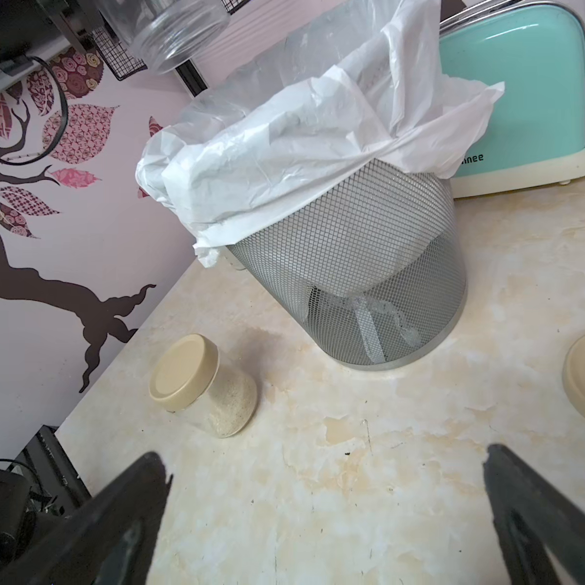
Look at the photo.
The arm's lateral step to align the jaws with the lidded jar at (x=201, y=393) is 6 inches left.
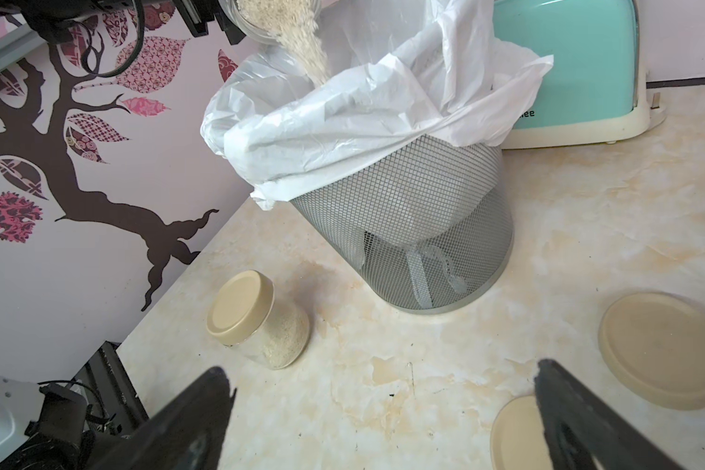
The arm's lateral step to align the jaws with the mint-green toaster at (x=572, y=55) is 9 inches right.
